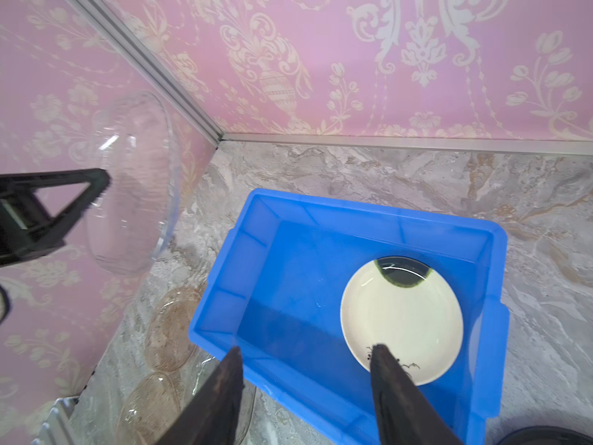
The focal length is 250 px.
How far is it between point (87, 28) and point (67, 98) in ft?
0.459

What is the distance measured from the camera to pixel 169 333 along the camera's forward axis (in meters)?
0.526

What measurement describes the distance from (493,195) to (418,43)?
0.225m

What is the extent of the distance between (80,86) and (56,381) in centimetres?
61.6

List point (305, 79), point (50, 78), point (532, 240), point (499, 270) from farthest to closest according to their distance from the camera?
point (50, 78), point (305, 79), point (532, 240), point (499, 270)

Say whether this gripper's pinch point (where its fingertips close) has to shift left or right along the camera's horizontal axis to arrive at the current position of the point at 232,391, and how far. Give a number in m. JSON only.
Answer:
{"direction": "left", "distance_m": 0.025}

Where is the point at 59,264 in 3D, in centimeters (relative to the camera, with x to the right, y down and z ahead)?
(-51.4, 8.6, 55.8)

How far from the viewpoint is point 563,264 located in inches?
11.43

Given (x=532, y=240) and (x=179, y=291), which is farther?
(x=179, y=291)

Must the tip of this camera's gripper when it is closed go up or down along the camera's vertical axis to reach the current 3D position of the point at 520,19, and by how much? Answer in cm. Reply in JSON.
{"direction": "up", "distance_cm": 25.5}

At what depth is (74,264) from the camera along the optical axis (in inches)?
22.74

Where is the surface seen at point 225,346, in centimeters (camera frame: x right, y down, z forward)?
(-10.1, 16.5, 36.4)

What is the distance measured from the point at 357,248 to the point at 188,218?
0.458 meters

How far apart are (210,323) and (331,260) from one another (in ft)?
0.704

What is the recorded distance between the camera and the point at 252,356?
0.360m

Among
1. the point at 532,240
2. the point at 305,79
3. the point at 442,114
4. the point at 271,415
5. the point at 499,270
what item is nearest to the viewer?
the point at 499,270

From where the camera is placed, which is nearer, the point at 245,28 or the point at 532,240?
the point at 532,240

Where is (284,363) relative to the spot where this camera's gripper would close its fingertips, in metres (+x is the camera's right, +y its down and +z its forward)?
(-0.022, 0.153, 0.293)

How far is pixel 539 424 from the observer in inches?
9.92

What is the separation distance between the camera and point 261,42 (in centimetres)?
43.1

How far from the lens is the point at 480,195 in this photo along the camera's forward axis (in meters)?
0.362

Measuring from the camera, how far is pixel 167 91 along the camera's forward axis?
0.653m

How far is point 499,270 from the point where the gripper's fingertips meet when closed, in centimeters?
24.1

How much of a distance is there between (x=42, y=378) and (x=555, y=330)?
92.5cm

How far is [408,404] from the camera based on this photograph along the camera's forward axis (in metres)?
0.068

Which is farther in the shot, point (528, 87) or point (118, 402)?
point (118, 402)

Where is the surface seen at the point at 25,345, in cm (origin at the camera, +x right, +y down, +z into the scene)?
(-56.3, 23.7, 53.9)
